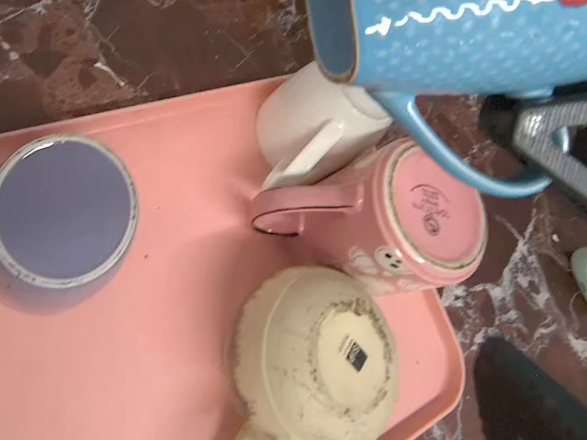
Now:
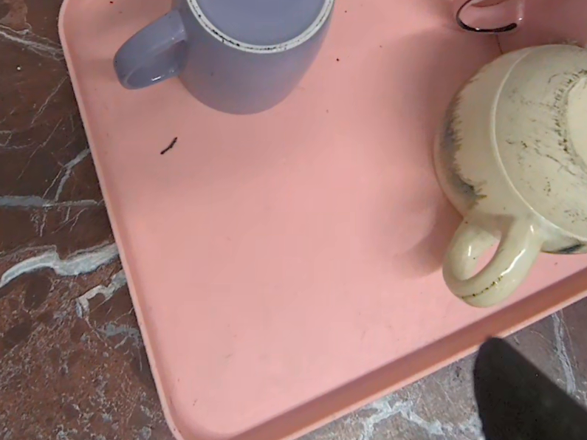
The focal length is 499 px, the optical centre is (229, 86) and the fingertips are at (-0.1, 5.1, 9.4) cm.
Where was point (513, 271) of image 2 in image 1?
out of view
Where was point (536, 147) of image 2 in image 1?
[293, 375]
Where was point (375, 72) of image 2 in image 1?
[179, 269]
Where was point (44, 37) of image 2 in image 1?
out of view
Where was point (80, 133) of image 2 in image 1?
out of view
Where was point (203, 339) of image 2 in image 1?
out of view
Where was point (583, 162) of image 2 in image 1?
[327, 390]
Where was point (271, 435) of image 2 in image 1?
out of view
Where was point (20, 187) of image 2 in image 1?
out of view
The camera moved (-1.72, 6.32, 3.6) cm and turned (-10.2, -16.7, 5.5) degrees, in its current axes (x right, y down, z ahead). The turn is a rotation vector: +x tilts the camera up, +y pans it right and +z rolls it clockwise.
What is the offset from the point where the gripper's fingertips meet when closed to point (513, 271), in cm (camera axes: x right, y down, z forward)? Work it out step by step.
Same point in image 1: out of view, so can't triangulate
Estimated depth ≈ 23.4 cm
Right of the camera ≈ 13.4 cm
Down from the camera ≈ 8.1 cm
From the fingertips = (right, down, depth) - fingertips = (13.4, 8.1, 23.4) - (-0.1, 5.1, 9.4) = (13.5, 3.0, 14.0) cm
Would closing now pinch that exact spot? no
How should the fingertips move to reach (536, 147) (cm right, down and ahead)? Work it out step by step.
Same point in image 1: (293, 375)
Lens distortion: small, but non-square pixels can throw off triangulation
Estimated depth ≈ 22.8 cm
Right of the camera ≈ 14.1 cm
Down from the camera ≈ 2.6 cm
From the fingertips = (right, down, depth) - fingertips = (14.1, 2.6, 22.8) - (-0.1, 5.1, 9.4) = (14.2, -2.5, 13.4) cm
Would closing now pinch that exact spot? no
